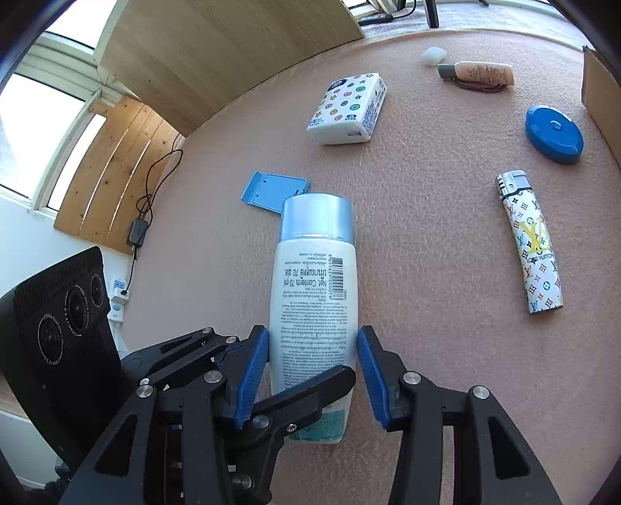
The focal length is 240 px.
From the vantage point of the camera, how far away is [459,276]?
0.374ft

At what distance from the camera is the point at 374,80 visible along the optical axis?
0.153 metres

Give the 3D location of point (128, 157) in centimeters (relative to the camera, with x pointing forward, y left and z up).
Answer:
(48.7, 53.4, 32.6)

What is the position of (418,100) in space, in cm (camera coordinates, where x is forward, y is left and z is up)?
(15.3, -9.2, 14.6)

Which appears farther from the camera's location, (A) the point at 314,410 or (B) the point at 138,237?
(B) the point at 138,237

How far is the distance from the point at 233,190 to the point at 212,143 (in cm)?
19.9

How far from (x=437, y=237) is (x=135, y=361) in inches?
8.06

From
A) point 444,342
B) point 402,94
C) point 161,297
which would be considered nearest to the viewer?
point 444,342

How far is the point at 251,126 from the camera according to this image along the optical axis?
304 mm

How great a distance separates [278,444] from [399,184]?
16.2 centimetres

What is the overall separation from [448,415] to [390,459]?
76 millimetres

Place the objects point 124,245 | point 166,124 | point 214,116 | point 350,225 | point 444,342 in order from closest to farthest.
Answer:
1. point 444,342
2. point 350,225
3. point 214,116
4. point 124,245
5. point 166,124

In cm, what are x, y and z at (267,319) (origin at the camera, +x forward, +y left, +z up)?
(18.5, 3.5, -4.0)

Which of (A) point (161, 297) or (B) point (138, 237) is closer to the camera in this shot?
(A) point (161, 297)

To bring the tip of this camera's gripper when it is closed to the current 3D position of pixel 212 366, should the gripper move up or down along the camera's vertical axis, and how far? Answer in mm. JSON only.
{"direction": "down", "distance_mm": 20}

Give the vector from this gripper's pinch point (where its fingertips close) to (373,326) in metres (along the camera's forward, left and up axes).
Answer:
(0.007, -0.036, 0.003)

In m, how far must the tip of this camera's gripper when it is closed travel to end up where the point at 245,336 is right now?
0.090

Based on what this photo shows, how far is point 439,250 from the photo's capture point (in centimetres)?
12.4

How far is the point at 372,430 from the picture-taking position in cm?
11.6

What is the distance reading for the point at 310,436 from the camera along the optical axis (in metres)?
0.110

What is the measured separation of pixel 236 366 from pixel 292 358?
34 millimetres

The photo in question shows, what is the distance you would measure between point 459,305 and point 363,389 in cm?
7.3

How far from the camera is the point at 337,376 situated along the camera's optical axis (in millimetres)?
98

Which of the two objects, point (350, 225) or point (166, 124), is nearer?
point (350, 225)

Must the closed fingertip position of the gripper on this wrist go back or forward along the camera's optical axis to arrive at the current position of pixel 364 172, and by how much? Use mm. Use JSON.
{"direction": "forward", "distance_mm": 38}

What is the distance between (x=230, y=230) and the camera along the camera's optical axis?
249 millimetres

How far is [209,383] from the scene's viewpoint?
0.072m
